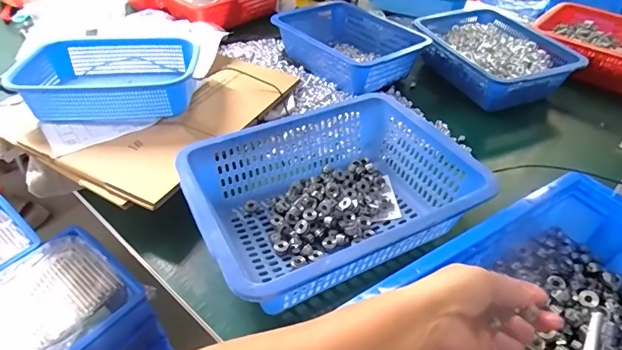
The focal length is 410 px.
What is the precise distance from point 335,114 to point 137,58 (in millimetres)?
417

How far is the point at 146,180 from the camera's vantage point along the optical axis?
2.158 feet

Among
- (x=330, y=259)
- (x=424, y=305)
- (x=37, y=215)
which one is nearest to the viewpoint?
(x=424, y=305)

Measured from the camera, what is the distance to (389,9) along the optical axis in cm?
114.7

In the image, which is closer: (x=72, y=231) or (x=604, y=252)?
(x=604, y=252)

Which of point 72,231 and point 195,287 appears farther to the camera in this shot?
point 72,231

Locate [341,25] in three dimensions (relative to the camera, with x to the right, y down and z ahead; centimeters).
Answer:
(7.8, -38.4, 104.2)

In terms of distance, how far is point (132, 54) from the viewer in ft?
2.575

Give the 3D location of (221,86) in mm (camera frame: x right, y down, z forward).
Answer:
(-177, -175, 804)

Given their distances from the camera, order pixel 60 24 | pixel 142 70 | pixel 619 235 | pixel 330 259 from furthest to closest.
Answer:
pixel 60 24 > pixel 142 70 > pixel 619 235 > pixel 330 259

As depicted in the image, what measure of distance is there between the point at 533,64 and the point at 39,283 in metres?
1.182

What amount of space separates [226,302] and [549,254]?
424 mm

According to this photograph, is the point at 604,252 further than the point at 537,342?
Yes

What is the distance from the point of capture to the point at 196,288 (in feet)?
1.757

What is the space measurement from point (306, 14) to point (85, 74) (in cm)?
51.9

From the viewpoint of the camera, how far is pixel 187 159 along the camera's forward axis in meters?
0.551

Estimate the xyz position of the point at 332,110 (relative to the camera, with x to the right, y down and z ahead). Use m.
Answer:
(0.034, -0.102, 0.646)

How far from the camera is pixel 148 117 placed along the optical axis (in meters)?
0.694

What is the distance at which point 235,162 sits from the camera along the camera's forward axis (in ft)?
1.986

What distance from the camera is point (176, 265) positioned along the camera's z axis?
566 mm

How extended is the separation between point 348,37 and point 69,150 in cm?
70.2

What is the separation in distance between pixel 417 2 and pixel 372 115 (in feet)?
2.040

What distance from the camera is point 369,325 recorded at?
1.082 ft
